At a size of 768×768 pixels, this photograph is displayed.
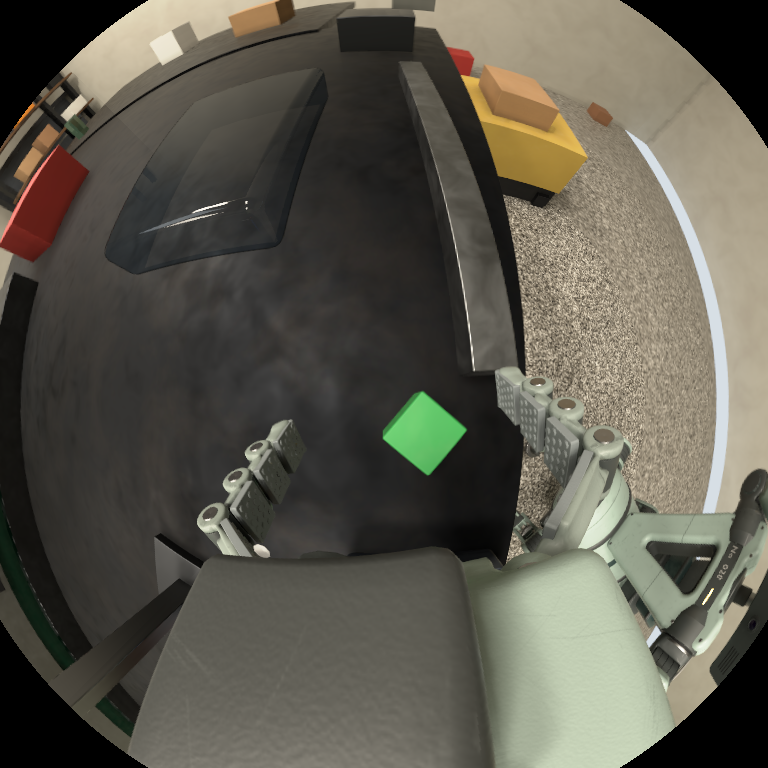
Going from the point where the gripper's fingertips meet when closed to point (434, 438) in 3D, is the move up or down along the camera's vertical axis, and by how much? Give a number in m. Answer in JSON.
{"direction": "down", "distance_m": 0.032}

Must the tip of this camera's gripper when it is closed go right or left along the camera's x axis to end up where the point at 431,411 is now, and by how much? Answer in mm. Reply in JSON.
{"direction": "right", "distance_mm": 36}

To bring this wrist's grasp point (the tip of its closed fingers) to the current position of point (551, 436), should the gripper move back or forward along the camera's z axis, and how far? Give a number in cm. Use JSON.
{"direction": "back", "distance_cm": 6.3}

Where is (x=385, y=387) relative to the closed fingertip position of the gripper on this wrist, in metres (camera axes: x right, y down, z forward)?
(-0.004, -0.012, 0.143)

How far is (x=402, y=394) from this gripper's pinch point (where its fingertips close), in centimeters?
14.3

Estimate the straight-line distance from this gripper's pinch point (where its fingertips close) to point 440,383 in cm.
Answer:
15.4

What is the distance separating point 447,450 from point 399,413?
0.202 feet

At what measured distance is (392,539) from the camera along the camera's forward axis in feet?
0.92

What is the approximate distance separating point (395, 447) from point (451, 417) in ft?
0.18

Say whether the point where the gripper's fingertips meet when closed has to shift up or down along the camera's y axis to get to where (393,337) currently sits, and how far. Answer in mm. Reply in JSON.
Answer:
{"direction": "up", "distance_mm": 67}

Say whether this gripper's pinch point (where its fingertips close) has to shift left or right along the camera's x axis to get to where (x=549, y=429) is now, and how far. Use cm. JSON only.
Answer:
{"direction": "right", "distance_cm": 5.5}

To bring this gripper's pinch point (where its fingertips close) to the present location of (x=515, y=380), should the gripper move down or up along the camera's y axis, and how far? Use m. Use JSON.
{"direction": "up", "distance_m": 0.018}

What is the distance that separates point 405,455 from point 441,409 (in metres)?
0.05

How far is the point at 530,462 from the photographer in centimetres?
109.3

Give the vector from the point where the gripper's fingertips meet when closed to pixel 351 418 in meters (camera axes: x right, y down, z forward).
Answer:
(-0.041, 0.021, 0.140)

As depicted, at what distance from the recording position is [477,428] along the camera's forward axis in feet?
0.95

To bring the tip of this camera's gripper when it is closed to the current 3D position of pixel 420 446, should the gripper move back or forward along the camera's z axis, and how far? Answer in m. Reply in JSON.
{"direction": "forward", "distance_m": 0.084}

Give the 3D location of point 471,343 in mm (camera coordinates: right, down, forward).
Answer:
(82, -38, 245)

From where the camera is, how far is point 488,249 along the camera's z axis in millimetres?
252

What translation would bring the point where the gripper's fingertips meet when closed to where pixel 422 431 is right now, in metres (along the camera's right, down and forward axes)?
(0.028, 0.025, 0.085)
